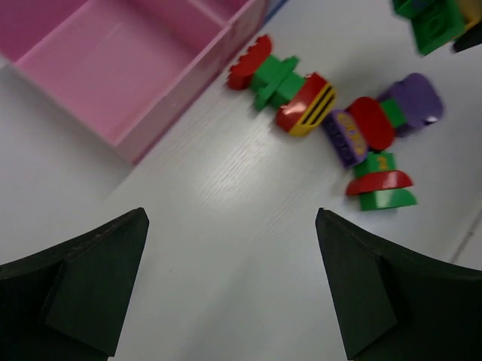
If this photo were flipped top to bottom, which half would the green square plastic brick at (377, 162) appear in, right or left?
Answer: right
Suppose two grippers wait at opposite side edges of the image. Which one, right or left, has the longer reach to the purple rounded plastic brick at (416, 95)?
Answer: left
Ranking the objects by how close they appear to the image's bottom edge, closest first, does the purple rounded plastic brick at (416, 95) rank above the green square plastic brick at (377, 162)?
Answer: no
If pixel rows were numbered from the bottom of the photo upward, which of the green square plastic brick at (377, 162) or the purple rounded plastic brick at (416, 95) would sit on a lower-numbered row?
Answer: the green square plastic brick
To reach the purple rounded plastic brick at (416, 95) from the image centre, should the gripper move away from or towards the image's left edge?
Answer: away from
